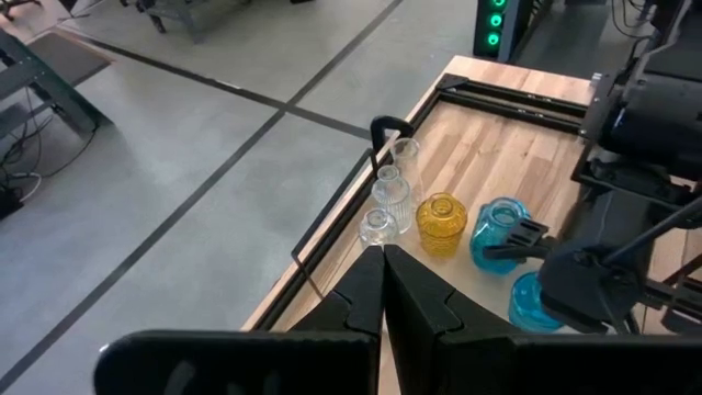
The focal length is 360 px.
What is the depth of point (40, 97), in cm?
237.6
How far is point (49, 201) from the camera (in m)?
2.15
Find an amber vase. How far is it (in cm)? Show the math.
Location: (441, 224)
Edge pixels: (417, 225), (465, 225)
Apparent span = 465 - 417 = 48 px
Real span ≈ 6.7 cm
Distance = focal length * real span / apparent span = 360 * 6.7 / 48 = 50.2 cm
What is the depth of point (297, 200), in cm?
186.2
